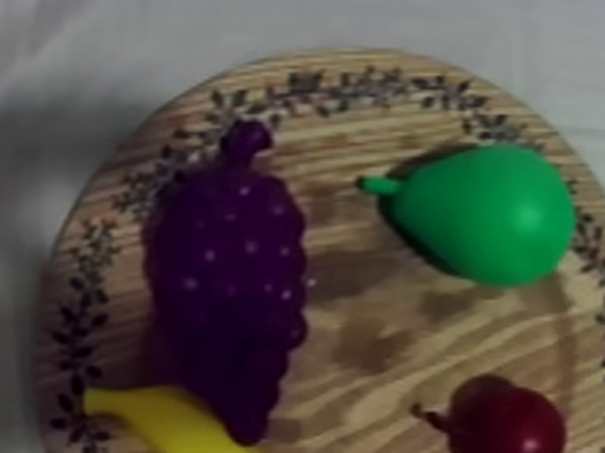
Moving the pear at <481, 205> the least distance sideways to touch a side border, which border, left or right, would it touch?

right

Which side should I shove the pear at <481, 205> from, left or right, so it slides out of the frame across the closer side edge?

left

